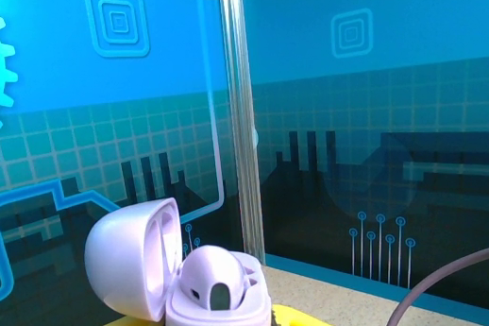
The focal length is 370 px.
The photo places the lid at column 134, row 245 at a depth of 7 centimetres.
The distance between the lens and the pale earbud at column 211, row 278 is 6 centimetres.
